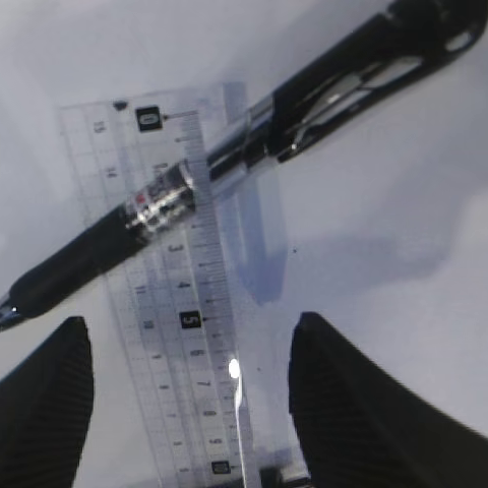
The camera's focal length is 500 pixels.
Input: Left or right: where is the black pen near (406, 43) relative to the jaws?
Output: right
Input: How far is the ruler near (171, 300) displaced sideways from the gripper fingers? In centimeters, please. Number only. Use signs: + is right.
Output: -0.4
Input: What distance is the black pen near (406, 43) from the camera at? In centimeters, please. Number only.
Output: 9.4
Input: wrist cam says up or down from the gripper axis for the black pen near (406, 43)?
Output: up
